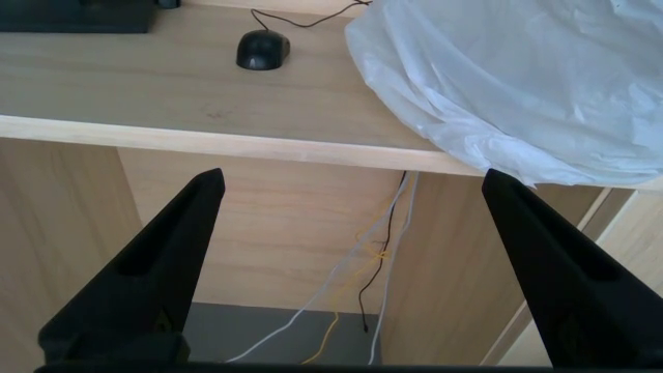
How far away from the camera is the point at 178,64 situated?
353 mm

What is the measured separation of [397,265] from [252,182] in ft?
1.440

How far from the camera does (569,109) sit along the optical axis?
0.182 m

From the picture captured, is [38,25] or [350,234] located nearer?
[38,25]

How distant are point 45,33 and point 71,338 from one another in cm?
50.3

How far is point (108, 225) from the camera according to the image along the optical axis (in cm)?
76.8

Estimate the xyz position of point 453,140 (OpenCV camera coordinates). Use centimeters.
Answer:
(7.8, -3.5, 21.7)

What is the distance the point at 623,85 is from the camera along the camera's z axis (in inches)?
6.57

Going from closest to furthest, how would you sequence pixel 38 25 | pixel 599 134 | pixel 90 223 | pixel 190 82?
pixel 599 134, pixel 190 82, pixel 38 25, pixel 90 223

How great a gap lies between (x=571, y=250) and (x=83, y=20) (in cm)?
56.5

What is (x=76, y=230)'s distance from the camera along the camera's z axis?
0.675m

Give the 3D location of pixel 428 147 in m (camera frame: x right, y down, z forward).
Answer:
(0.070, -0.034, 0.245)

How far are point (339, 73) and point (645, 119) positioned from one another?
26.8 cm

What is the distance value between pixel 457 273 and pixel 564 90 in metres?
0.416

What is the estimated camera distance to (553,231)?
98mm

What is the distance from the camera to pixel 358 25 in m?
0.313

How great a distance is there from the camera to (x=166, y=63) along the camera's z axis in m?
0.352

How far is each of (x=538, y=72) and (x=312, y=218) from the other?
2.407 feet

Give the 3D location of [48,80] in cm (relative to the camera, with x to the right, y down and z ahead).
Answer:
(-25.5, -10.2, 29.4)

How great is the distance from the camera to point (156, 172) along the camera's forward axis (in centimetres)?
80.6

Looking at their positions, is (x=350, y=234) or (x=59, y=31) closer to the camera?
(x=59, y=31)

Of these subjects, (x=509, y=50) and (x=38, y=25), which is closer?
(x=509, y=50)

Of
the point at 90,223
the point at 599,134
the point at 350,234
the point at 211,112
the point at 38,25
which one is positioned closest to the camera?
the point at 599,134
